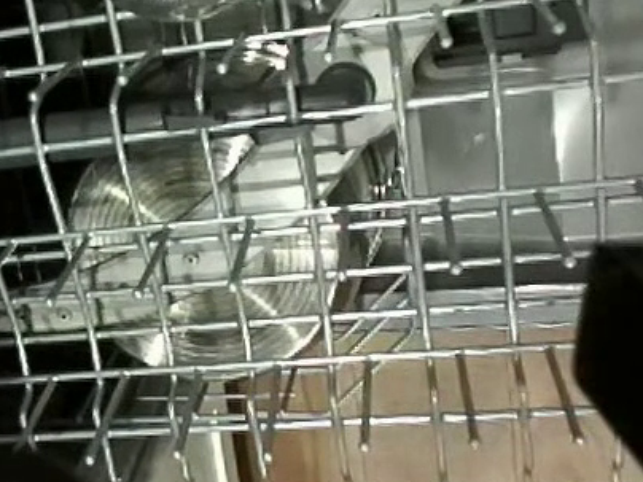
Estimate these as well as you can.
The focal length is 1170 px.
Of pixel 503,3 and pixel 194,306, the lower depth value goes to pixel 503,3.
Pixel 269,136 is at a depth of 23 inches.
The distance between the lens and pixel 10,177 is 23 inches.
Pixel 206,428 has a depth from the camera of 26 inches.
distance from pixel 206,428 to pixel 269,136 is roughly 7 inches
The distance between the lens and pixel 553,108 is 23 inches.
